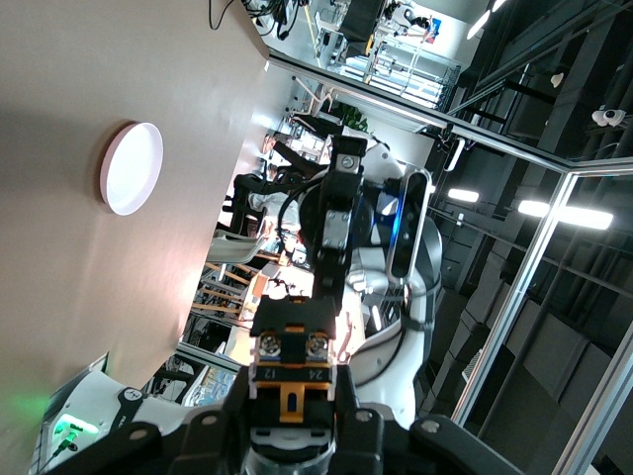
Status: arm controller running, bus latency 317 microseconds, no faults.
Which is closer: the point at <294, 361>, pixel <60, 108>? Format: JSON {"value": "point at <294, 361>"}
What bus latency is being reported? 317 microseconds
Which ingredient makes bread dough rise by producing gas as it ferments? Yeast
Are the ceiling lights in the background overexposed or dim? Overexposed, bright white
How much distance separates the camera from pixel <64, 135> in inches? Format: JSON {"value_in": 21.6}
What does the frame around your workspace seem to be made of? It seems to be made of silvery metal bars.
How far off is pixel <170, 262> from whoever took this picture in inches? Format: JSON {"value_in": 45.4}
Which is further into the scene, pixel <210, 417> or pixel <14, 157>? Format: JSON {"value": "pixel <14, 157>"}
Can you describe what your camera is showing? A sideways view past a black gripper shows a table with a round white dish on it, a white robot arm, a metal frame, and a busy indoor workspace with ceiling lights behind.
